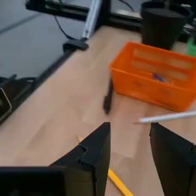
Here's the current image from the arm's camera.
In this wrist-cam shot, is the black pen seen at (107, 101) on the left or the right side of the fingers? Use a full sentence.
The side of the gripper that the black pen seen at (107, 101) is on is the left.
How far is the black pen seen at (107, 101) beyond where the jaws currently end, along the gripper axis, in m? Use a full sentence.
Moving straight along its axis, the tool tip reaches the level of the black pen seen at (107, 101) after 0.181 m.
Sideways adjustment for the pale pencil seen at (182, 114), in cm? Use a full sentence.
Taken left-right from the claw, the pale pencil seen at (182, 114) is located 9.8 cm right.
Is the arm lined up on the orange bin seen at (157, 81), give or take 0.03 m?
no
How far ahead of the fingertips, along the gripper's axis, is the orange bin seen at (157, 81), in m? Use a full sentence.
Along the gripper's pointing direction, the orange bin seen at (157, 81) lies ahead of the fingertips by 0.162 m.
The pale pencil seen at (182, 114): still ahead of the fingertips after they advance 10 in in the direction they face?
no
